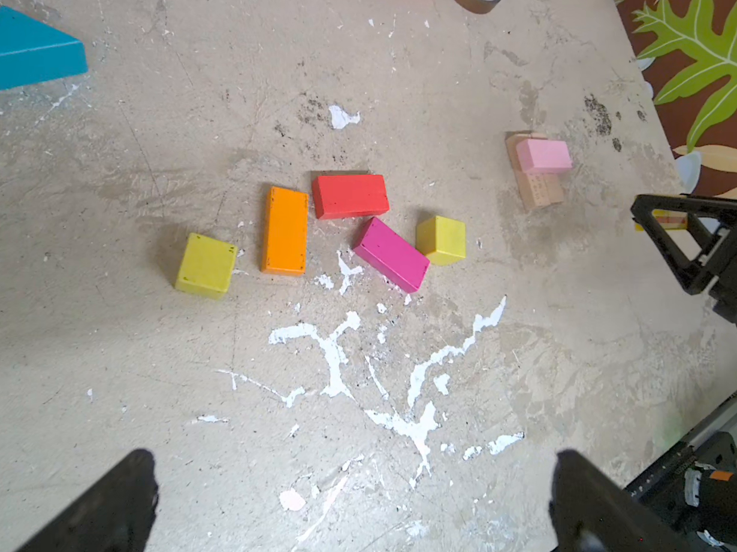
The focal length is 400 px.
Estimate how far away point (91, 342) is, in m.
0.234
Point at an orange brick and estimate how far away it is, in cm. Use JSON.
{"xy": [285, 230], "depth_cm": 28.7}
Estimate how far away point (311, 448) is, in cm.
27.5
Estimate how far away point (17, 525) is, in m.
0.203
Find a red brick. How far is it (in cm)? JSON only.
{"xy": [352, 194], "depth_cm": 31.8}
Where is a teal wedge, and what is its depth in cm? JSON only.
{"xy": [22, 51], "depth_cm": 22.8}
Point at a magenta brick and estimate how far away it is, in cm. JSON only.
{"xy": [390, 255], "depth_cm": 32.1}
